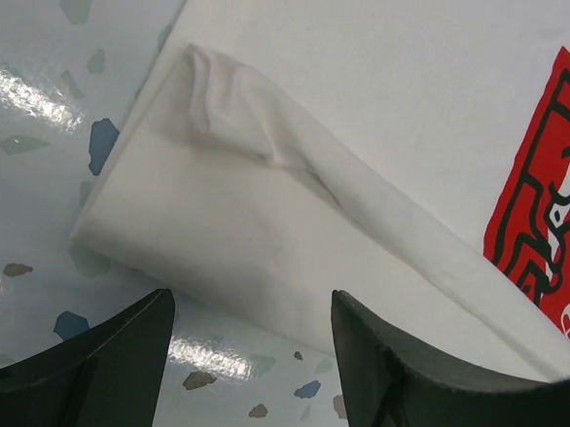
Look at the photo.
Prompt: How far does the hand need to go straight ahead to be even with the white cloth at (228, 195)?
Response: The white cloth at (228, 195): 46mm.

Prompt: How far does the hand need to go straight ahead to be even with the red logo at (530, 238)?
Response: The red logo at (530, 238): 97mm.

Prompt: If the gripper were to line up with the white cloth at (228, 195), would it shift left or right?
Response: I'd say left.

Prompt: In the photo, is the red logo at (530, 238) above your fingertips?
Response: Yep.

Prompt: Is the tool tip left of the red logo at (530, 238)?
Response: yep

